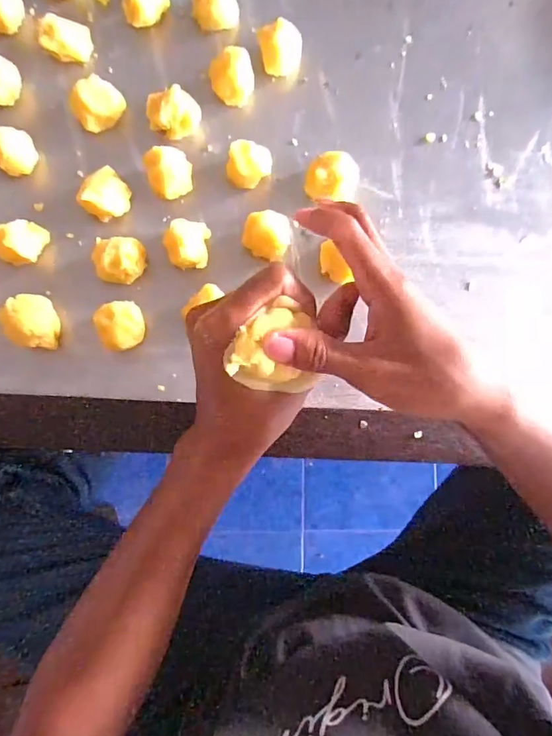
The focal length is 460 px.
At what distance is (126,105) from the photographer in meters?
0.35

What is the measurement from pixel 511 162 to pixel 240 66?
0.22m

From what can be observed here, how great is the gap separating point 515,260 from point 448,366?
184 mm

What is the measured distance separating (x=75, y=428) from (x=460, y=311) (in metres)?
0.48

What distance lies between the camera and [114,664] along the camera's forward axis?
0.28m

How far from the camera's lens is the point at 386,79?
364mm

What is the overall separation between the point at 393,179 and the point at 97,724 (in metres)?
0.42

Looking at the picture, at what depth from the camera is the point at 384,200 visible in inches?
13.97

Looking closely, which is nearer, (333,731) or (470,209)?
(333,731)

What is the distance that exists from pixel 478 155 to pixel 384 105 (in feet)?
0.28

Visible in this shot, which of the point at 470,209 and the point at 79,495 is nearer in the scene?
the point at 470,209

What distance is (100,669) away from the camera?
0.28 meters

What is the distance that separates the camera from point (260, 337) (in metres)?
0.23

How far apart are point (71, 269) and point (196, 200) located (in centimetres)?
10.4

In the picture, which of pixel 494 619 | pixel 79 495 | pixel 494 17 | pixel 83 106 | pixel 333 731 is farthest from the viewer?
pixel 79 495

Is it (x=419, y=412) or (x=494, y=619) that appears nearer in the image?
(x=419, y=412)

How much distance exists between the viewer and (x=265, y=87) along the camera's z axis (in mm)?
362

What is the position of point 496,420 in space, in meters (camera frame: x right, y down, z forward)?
(0.107, 0.025, 0.220)

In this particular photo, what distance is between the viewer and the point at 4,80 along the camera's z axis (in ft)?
1.10

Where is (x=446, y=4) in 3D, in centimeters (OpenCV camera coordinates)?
(13.9, -29.5, 37.2)

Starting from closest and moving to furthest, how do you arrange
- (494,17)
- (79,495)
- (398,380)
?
(398,380)
(494,17)
(79,495)

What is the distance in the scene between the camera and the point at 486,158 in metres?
0.36

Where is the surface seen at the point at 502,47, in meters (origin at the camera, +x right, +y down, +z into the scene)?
(0.184, -0.260, 0.370)
